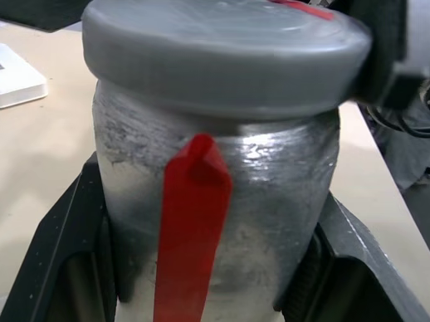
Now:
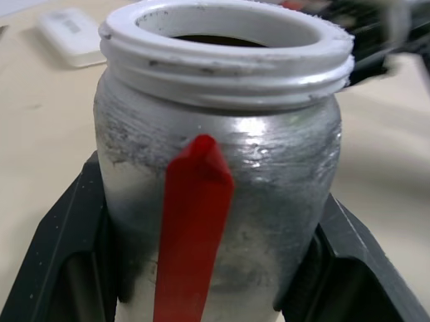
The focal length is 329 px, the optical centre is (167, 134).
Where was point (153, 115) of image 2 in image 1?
moved
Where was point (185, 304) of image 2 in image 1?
on the gripper
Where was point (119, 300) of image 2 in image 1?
on the gripper
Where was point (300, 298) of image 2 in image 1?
on the gripper
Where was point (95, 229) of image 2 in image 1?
on the gripper
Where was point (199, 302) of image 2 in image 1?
on the gripper
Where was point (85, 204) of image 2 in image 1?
on the gripper
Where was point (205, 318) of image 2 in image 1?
on the gripper
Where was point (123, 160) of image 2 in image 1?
on the gripper
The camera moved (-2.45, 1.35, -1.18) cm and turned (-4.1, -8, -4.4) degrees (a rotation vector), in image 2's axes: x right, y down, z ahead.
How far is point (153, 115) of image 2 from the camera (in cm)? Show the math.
Same point in image 1: it moved, so can't triangulate
Depth ≈ 5.5 cm
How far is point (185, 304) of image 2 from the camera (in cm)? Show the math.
Same point in image 1: it moves with the camera, so can't triangulate
Depth ≈ 6.0 cm
